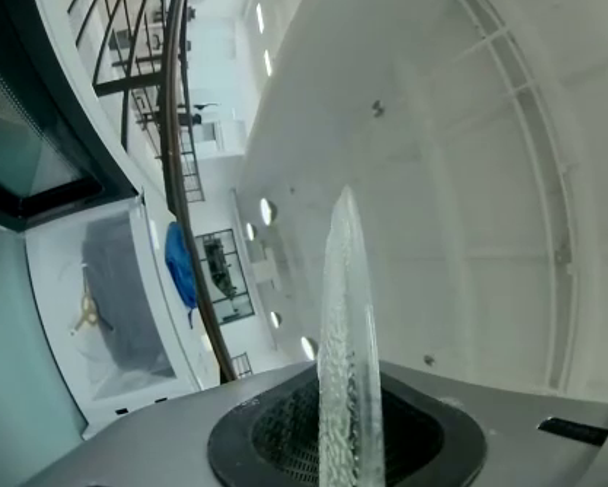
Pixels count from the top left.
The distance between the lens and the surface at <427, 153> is 2310 mm.
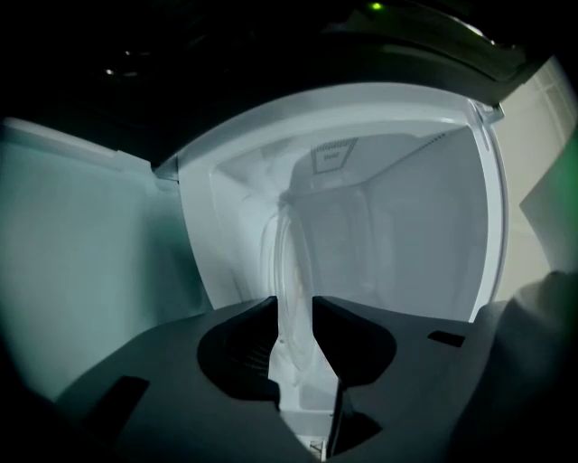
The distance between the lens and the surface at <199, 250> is 79 mm.
